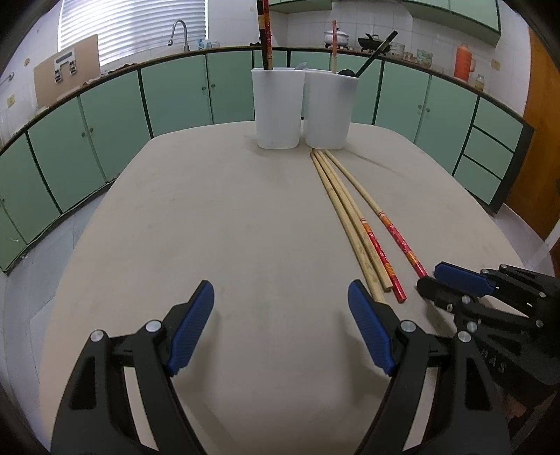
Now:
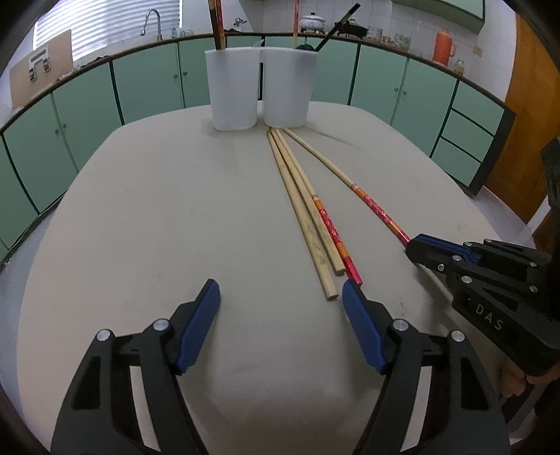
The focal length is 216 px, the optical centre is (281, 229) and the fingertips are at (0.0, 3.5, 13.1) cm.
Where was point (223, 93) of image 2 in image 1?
[269, 111]
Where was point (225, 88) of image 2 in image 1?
[272, 107]
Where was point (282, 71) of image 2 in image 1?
[325, 94]
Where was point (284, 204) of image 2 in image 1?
[333, 226]
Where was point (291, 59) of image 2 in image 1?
[334, 83]
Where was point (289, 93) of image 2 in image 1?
[332, 116]
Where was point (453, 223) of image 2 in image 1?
[478, 244]
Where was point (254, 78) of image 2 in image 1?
[299, 99]
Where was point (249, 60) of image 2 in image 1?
[294, 82]
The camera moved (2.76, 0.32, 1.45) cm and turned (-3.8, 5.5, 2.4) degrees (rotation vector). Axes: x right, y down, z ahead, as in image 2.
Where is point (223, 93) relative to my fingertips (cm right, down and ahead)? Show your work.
Same point in image 1: (269, 111)
Lens distortion: too large to triangulate
Depth by eye ≈ 23.2 cm
Right of the camera ≈ -7.5 cm
Down from the camera ≈ -17.7 cm
Offset = (right, down, depth) − fingertips = (-7.5, -17.7, 23.2) − (0.0, 3.5, 13.1) = (-7.5, -21.2, 10.1) cm
If I closed now, would that point be between the fingertips? no
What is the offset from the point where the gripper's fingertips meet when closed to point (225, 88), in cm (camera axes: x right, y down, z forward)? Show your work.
Same point in image 1: (272, 107)
Lens distortion: too large to triangulate
Depth by eye ≈ 22.7 cm
Right of the camera ≈ -7.2 cm
Down from the camera ≈ -18.2 cm
Offset = (right, down, depth) − fingertips = (-7.2, -18.2, 22.7) − (0.0, 3.5, 13.1) = (-7.2, -21.7, 9.6) cm
If I closed now, would that point be between the fingertips? no
